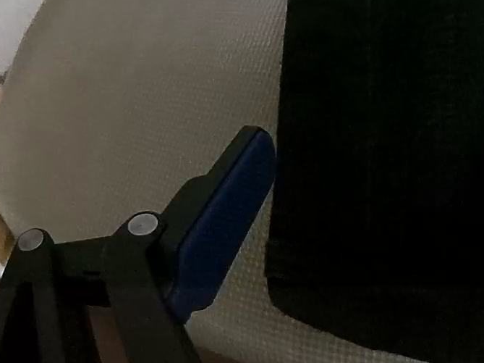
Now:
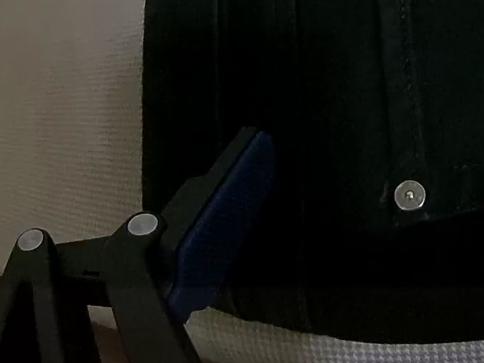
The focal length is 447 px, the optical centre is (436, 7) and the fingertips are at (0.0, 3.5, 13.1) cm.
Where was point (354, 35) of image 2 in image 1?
out of view
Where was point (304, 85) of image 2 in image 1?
[458, 129]
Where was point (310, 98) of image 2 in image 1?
[463, 142]
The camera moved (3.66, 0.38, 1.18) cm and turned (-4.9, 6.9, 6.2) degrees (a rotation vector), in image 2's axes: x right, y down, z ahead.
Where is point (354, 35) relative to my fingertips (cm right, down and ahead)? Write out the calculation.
In image 1: out of view, so can't triangulate
Depth ~ 15.0 cm
Right of the camera = (x - centre x) * depth / focal length = (354 - 436) * 15.0 / 447 = -2.8 cm
Down from the camera = (y - centre y) * depth / focal length = (35 - 7) * 15.0 / 447 = 0.9 cm
From the fingertips = (right, down, depth) - fingertips = (-2.8, 0.9, 15.0) - (0.0, 3.5, 13.1) = (-2.8, -2.6, 1.9) cm
Between the fingers? no
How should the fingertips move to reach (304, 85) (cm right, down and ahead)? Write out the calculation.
In image 1: (458, 129)
Lens distortion: small
With the camera's turn undone = (458, 129) rotated by (4.9, -6.9, -6.2) degrees = (415, 89)
Disparity in x = 415 - 304 = 111 px
Pixels from centre = 415 - 436 = -21 px
Depth = (focal length * move right - pixels from centre * move ahead) / disparity = (447 * 3.66 - (-21) * 1.18) / 111 = (1636.02 - (-24.78)) / 111 = 1660.8 / 111 = 15.0 cm
Right of the camera ~ -4.6 cm
Down from the camera ~ 2.7 cm
From the fingertips = (right, down, depth) - fingertips = (-4.6, 2.7, 15.0) - (0.0, 3.5, 13.1) = (-4.6, -0.8, 1.9) cm
Between the fingers? no
